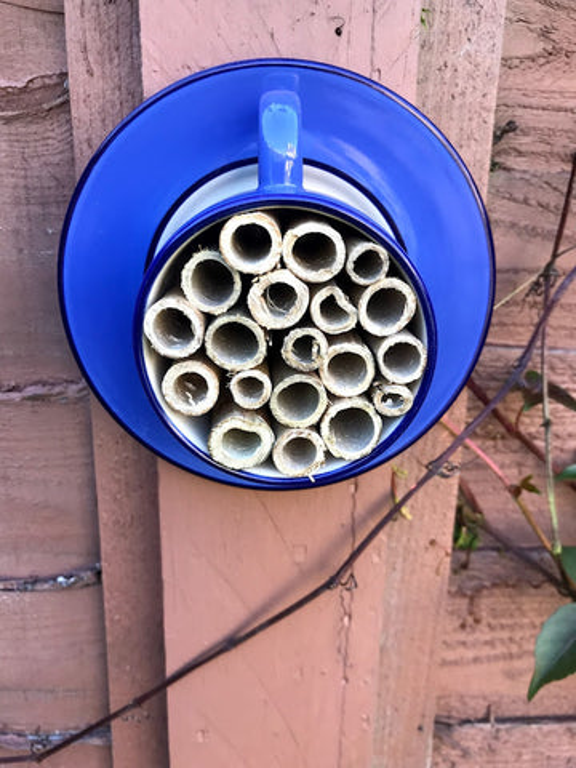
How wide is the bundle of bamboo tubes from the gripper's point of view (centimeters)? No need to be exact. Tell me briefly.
I'd put it at 8cm.
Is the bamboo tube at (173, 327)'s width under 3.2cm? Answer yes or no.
yes
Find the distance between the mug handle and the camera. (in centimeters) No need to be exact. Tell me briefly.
About 32cm.
